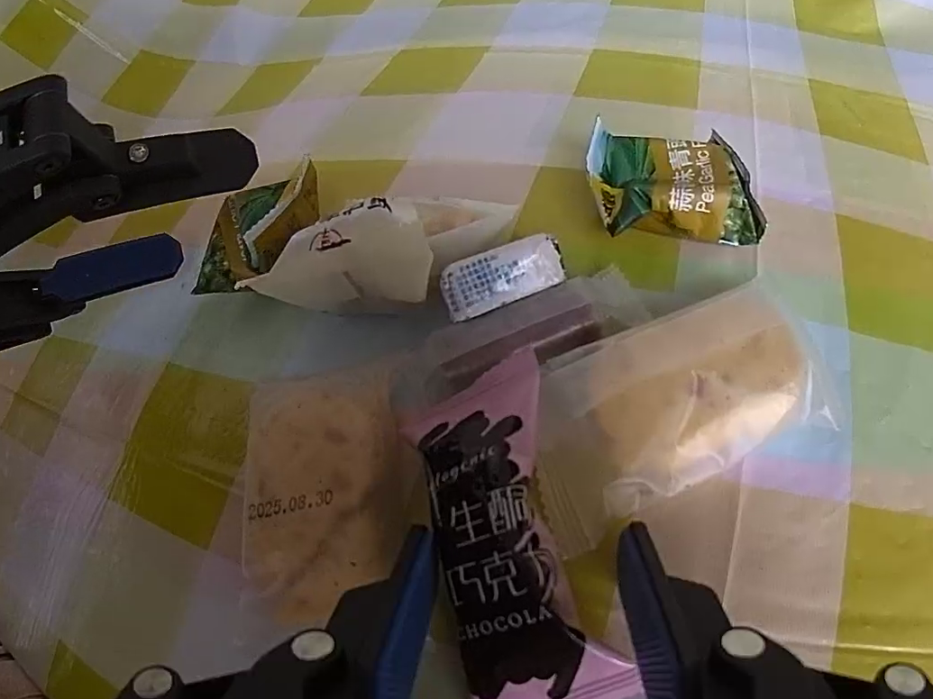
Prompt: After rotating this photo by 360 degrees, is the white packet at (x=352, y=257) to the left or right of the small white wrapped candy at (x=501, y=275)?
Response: Left

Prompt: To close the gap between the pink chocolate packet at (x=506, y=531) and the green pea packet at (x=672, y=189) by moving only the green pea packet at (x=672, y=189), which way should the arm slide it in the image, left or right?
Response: Left

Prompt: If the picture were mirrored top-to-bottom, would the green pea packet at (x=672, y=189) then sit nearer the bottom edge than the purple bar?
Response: Yes

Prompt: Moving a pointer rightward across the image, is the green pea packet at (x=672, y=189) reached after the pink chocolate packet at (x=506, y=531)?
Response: Yes

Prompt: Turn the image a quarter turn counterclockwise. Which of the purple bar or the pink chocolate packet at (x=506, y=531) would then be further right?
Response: The pink chocolate packet

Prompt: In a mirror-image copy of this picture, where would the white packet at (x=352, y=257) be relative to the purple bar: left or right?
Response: Right

